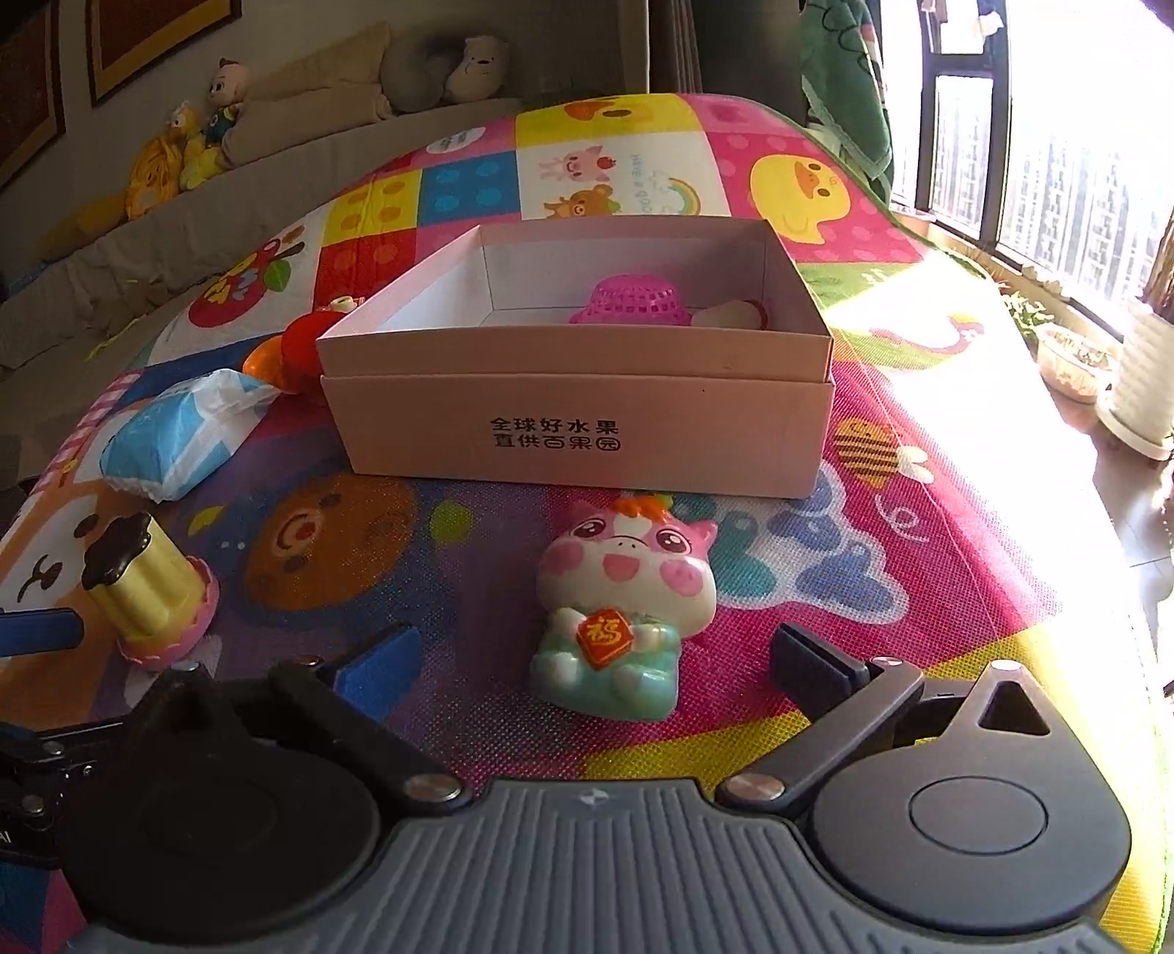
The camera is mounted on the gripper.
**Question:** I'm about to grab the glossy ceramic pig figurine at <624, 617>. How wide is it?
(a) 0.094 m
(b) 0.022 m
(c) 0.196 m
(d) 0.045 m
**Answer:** d

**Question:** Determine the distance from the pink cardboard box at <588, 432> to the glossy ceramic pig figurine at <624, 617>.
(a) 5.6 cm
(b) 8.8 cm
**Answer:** b

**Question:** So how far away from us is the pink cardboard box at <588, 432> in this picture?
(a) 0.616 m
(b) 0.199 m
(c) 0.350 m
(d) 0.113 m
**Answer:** b

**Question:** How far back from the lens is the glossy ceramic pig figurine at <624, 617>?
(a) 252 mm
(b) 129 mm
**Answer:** b

